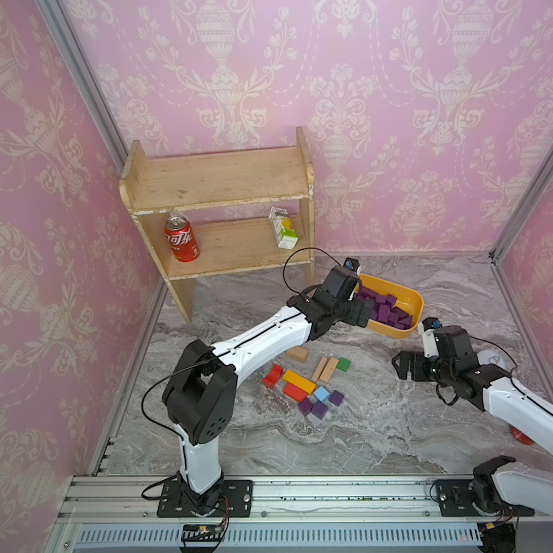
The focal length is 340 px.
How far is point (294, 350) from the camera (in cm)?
96.0
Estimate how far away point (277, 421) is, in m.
0.865
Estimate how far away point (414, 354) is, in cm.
78.4
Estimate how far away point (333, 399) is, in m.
0.893
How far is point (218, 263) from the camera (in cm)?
91.7
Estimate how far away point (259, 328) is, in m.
0.562
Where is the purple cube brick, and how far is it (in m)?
(319, 409), 0.862 m
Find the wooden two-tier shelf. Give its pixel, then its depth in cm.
(210, 214), 113.3 cm
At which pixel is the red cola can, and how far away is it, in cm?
(179, 234), 83.9 cm
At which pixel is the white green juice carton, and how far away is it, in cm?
(285, 236), 90.5 cm
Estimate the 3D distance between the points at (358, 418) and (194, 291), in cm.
66.1
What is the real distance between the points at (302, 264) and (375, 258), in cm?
39.8
